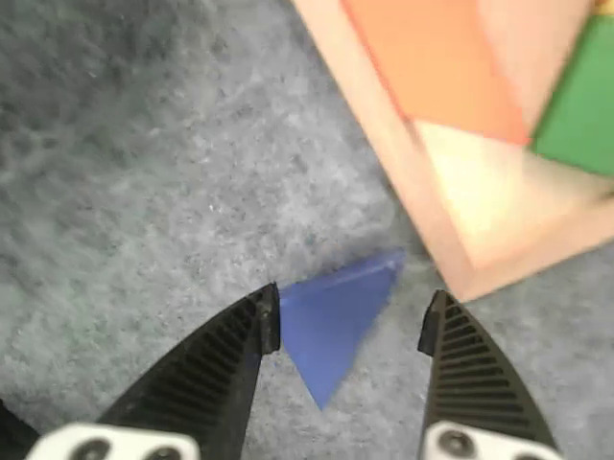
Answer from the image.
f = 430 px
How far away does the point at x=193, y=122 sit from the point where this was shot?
119 millimeters

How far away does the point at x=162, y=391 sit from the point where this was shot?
84 millimeters

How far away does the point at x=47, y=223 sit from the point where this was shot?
137 millimeters

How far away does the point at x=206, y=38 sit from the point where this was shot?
110 millimeters

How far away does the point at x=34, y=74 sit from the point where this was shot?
115 millimeters

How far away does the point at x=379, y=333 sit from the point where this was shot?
153 millimeters

